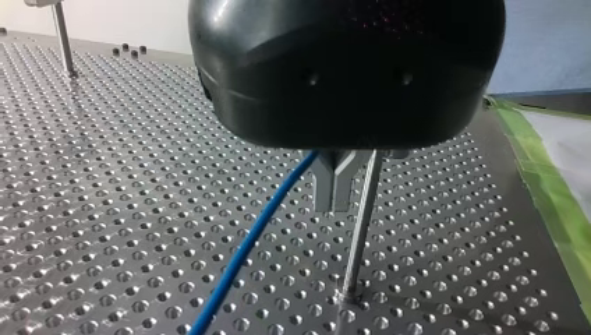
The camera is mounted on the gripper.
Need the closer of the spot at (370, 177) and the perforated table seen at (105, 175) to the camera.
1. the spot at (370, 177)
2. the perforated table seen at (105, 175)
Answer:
1. the spot at (370, 177)
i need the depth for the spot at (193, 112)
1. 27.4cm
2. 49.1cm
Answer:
2. 49.1cm
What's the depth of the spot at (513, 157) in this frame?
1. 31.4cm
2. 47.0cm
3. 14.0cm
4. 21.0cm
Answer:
2. 47.0cm
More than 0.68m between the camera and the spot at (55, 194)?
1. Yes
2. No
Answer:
2. No
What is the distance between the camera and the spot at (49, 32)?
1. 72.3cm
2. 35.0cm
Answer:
1. 72.3cm
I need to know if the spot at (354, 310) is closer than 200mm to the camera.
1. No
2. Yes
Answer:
1. No
